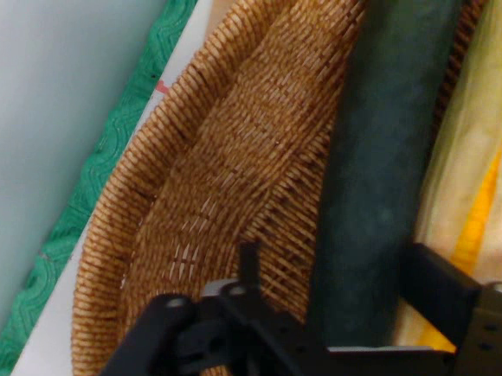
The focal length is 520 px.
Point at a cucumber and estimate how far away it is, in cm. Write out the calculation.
Position in the image: (380, 144)
Edges: (328, 158), (422, 178)
Apparent size = sqrt((422 - 328)**2 + (178 - 158)**2) = 96 px
Real size ~ 3.7 cm
Depth = focal length * real size / apparent size = 520 * 3.7 / 96 = 20.0 cm
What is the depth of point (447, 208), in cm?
19.4
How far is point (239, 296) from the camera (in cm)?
14.0
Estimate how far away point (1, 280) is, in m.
0.52
